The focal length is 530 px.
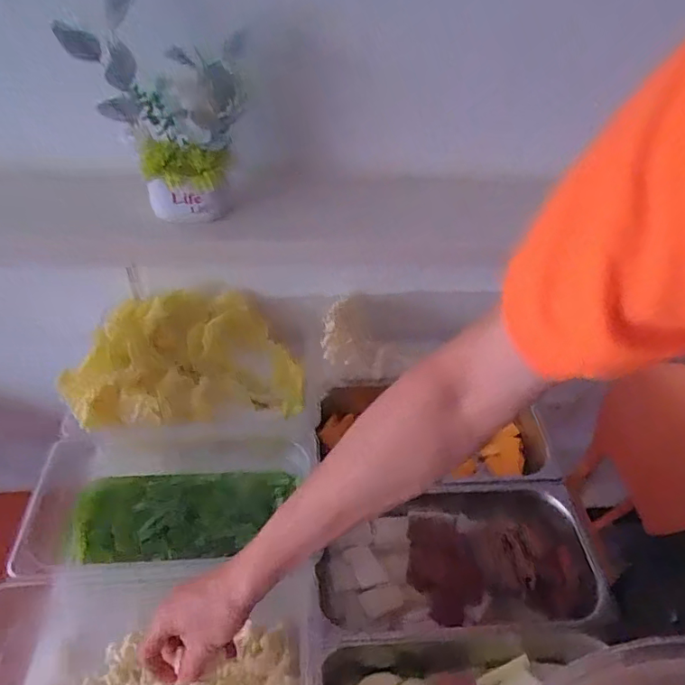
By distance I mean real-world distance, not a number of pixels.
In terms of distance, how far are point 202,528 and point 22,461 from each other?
700mm

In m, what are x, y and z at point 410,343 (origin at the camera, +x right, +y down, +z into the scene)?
(0.115, 0.002, 0.892)

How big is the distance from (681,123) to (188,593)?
461 millimetres

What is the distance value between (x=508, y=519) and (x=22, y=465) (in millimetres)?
1005

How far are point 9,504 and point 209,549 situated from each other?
2.513ft

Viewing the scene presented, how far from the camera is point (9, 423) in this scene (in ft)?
3.448

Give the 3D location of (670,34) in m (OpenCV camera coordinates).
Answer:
(0.636, -0.595, 1.051)

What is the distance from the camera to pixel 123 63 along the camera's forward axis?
2.216ft

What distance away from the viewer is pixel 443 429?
0.399 meters

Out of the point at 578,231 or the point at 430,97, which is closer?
the point at 578,231

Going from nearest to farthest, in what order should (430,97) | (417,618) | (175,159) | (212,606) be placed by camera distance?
1. (212,606)
2. (417,618)
3. (175,159)
4. (430,97)

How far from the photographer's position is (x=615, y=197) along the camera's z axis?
0.252 meters

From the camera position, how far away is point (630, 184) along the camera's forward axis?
24.5cm

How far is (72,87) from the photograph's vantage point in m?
0.660

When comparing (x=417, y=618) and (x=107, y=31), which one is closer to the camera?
(x=417, y=618)

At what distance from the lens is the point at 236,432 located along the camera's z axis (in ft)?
2.237

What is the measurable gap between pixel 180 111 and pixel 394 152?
1.679ft

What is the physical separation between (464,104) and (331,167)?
0.334m

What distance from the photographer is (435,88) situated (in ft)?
3.425

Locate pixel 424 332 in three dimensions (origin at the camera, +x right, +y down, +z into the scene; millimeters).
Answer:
(139, -16, 891)

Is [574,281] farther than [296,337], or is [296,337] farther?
[296,337]

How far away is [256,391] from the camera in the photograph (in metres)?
0.790

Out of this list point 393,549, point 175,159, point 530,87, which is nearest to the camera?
point 393,549
